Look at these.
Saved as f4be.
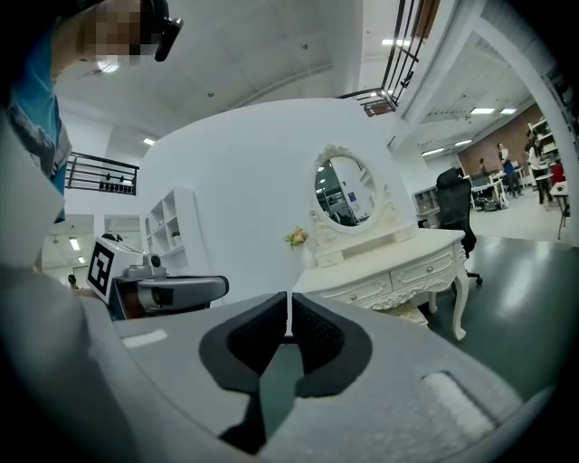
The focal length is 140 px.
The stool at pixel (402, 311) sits 0.571m from the camera.
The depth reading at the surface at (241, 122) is 1.226m.
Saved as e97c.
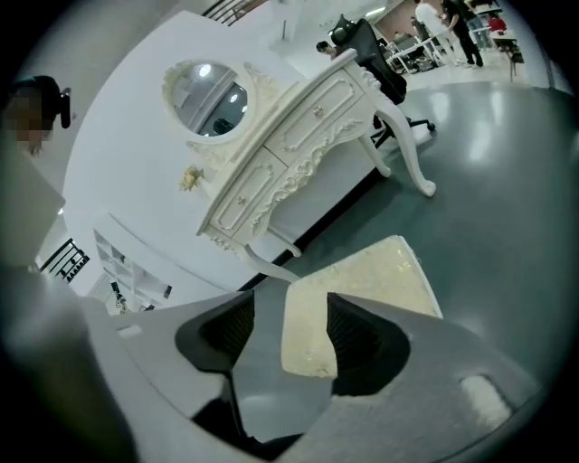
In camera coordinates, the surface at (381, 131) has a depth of 0.946m.
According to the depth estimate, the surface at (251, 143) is 0.401m from the camera.
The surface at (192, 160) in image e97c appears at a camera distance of 0.738m.
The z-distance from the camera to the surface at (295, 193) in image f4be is 1.076m.
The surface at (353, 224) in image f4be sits 0.963m from the camera.
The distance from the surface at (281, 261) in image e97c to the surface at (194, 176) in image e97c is 0.995m.
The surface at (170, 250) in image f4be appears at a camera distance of 1.216m.
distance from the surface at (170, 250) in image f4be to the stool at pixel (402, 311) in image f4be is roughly 2.053m
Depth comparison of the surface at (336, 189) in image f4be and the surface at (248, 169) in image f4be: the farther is the surface at (248, 169) in image f4be.
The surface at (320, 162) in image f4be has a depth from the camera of 0.998m.
